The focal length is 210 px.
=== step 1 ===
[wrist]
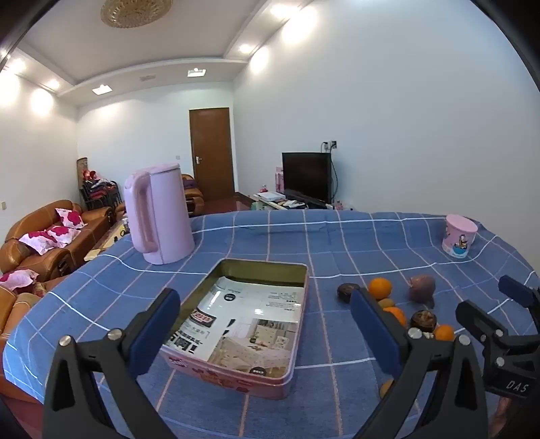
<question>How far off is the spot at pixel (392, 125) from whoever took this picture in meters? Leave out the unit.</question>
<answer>1.07</answer>
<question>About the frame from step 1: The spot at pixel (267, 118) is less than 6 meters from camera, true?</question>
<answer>yes</answer>
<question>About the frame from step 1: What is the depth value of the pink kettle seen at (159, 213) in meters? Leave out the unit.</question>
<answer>0.39</answer>
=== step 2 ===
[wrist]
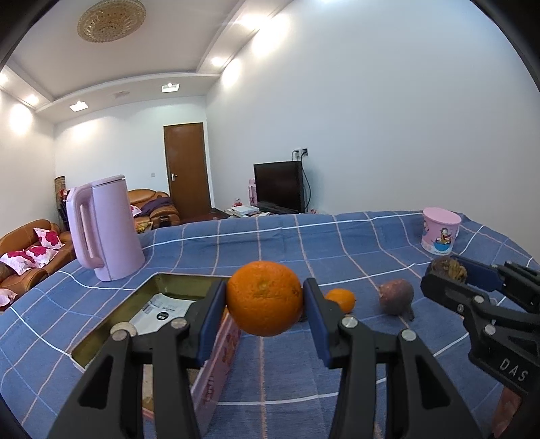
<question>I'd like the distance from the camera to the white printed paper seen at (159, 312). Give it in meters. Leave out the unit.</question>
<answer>0.25</answer>
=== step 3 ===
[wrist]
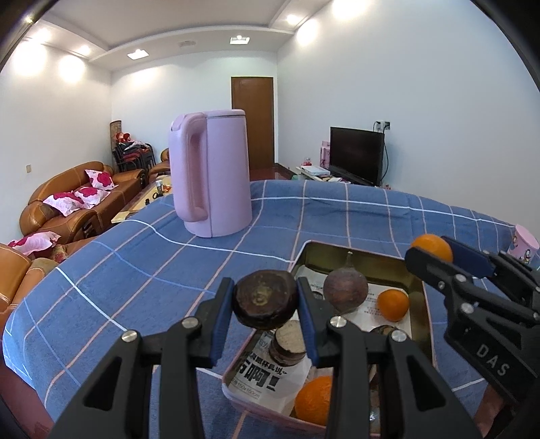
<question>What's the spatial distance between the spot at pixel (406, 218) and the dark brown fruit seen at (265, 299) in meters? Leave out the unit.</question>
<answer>0.38</answer>
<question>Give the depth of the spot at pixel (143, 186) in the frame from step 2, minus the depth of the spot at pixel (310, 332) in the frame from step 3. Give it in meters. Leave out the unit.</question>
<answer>3.50</answer>
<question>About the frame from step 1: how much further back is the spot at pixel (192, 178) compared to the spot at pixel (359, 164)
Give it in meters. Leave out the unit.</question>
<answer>2.10</answer>
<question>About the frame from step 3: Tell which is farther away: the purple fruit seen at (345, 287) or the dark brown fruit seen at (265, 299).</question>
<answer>purple fruit</answer>
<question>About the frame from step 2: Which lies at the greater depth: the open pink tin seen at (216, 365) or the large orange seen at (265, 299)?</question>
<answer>open pink tin</answer>
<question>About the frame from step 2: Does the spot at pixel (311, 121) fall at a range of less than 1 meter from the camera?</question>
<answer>no</answer>
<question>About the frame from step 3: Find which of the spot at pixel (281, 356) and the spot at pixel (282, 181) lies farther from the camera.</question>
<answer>spot at pixel (282, 181)</answer>
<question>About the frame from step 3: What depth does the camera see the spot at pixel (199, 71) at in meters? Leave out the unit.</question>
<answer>3.04</answer>
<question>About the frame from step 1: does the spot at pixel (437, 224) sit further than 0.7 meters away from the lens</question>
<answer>no</answer>
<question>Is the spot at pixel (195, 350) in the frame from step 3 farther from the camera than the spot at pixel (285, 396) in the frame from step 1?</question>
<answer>no</answer>
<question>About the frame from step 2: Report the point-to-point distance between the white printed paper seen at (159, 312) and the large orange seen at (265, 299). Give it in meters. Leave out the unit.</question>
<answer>0.23</answer>
